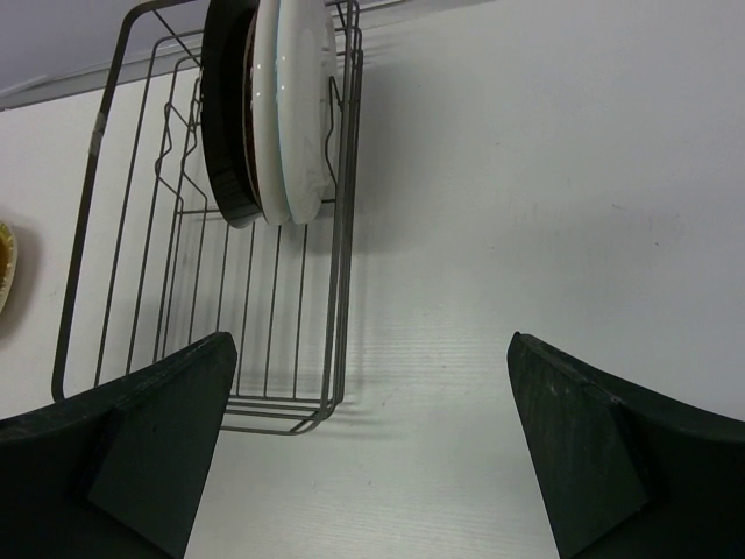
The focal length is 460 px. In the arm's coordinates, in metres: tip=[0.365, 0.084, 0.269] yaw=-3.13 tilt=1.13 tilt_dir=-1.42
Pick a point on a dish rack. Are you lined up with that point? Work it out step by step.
Dish rack: at (187, 276)
Spot straight below the gripper: (460, 376)
Error right in the picture ≈ -0.289 m
Error up in the picture ≈ 0.110 m
Picture right, in the arm's axes = (cos(yaw), sin(yaw)) = (cos(-3.13), sin(-3.13)) = (-1.000, -0.012)
Picture up, in the arm's axes = (-sin(yaw), cos(yaw)) = (0.012, -1.000)
Move = error right * picture right + error up * picture up = -0.289 * (-1.000, -0.012) + 0.110 * (0.012, -1.000) = (0.290, -0.107) m
Target = tip + move = (0.365, 0.084) + (0.290, -0.107) = (0.655, -0.023) m
Distance to move = sqrt(0.290^2 + (-0.107)^2) = 0.309 m
Lined up (within 0.02 m)? 0.309 >= 0.02, so no
